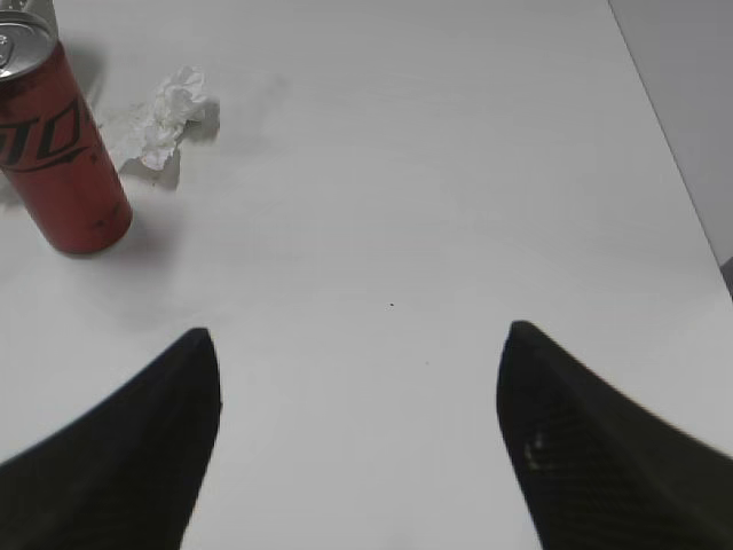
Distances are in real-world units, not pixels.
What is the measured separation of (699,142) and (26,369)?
495 millimetres

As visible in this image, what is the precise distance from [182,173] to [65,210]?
0.099m

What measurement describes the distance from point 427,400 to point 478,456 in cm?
4.0

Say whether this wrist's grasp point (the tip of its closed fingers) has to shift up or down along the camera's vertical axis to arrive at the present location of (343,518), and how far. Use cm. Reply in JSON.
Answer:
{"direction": "down", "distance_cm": 10.8}

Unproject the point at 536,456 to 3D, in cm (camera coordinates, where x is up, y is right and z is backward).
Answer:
(-3.7, 3.0, -10.2)

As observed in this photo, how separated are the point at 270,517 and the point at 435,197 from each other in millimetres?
242

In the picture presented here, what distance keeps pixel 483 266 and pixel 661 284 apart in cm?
12.3

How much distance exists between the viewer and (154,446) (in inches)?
3.42

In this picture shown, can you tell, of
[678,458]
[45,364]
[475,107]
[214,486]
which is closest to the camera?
[678,458]

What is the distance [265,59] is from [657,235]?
35.1 centimetres

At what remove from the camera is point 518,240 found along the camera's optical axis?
40.1cm

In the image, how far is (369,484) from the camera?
29.7 cm

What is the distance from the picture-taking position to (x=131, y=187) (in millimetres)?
399

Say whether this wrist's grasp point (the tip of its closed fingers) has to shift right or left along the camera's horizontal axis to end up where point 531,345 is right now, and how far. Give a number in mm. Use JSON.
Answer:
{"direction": "right", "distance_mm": 32}

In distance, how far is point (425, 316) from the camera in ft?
1.176

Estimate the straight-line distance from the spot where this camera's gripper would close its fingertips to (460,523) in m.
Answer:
0.208

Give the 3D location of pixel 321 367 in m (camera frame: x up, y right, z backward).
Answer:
(-0.067, -0.028, -0.333)

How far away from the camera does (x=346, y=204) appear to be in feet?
1.338

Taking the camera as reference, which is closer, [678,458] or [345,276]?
[678,458]

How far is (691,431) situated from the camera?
12.95 inches

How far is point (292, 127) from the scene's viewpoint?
1.473ft

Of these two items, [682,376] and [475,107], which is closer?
[682,376]

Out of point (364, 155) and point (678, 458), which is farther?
point (364, 155)

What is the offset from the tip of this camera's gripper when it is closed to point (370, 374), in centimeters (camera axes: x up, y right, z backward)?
(-4.6, 0.2, -21.2)

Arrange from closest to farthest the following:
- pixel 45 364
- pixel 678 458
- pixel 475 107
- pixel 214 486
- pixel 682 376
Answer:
pixel 678 458
pixel 214 486
pixel 45 364
pixel 682 376
pixel 475 107

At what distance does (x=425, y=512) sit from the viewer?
29.1 cm

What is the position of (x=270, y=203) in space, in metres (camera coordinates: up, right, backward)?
(0.036, -0.070, -0.402)
